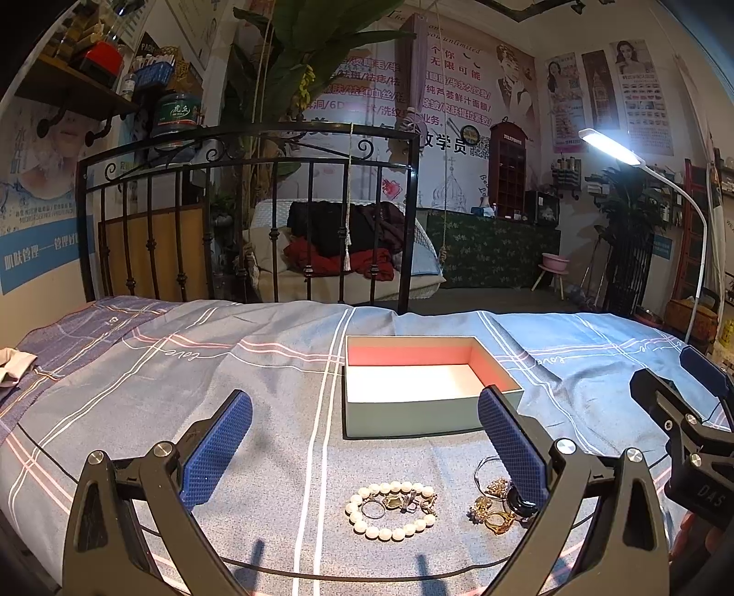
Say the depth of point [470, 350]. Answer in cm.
Looks like 41.1cm.
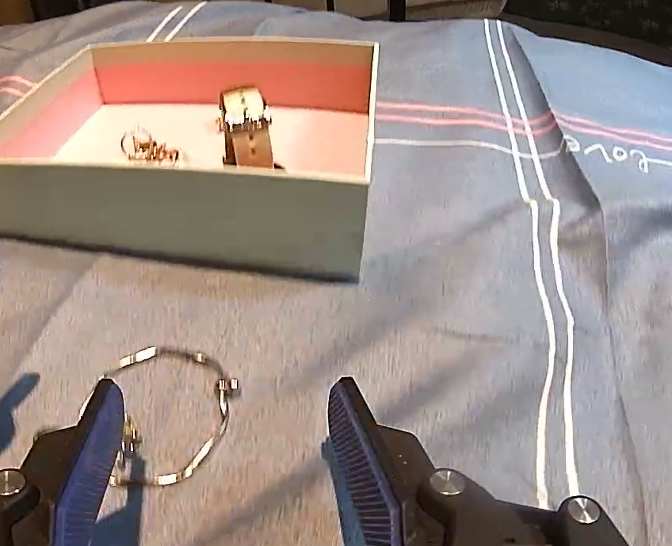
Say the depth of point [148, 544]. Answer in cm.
Looks like 11.5cm.
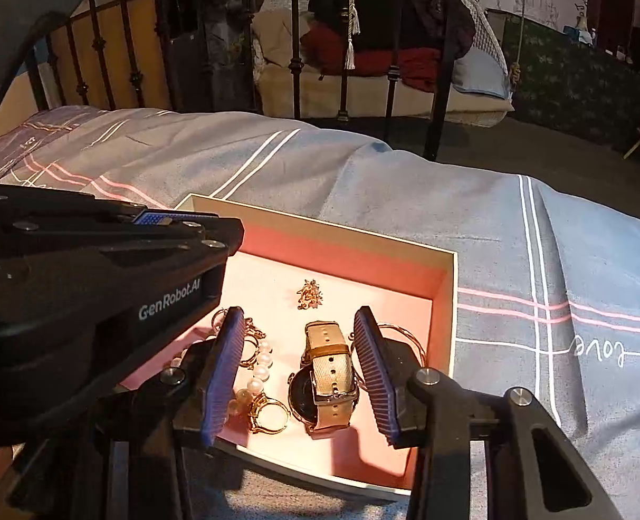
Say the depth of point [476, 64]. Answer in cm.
Looks like 106.3cm.
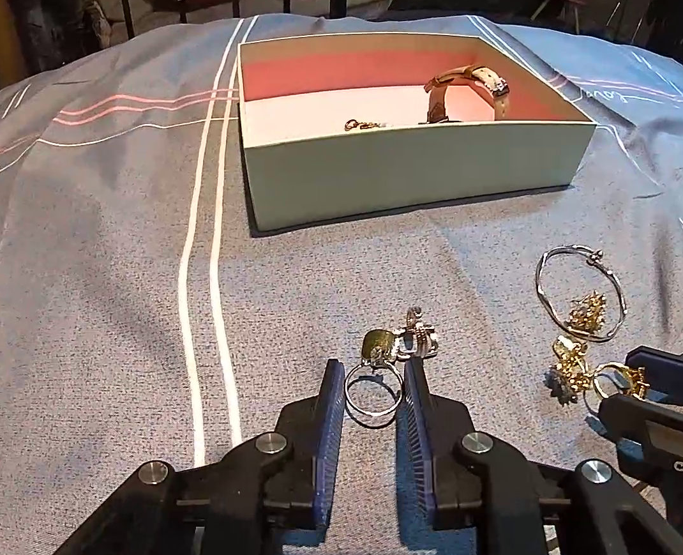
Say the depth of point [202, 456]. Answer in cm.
Looks like 11.3cm.
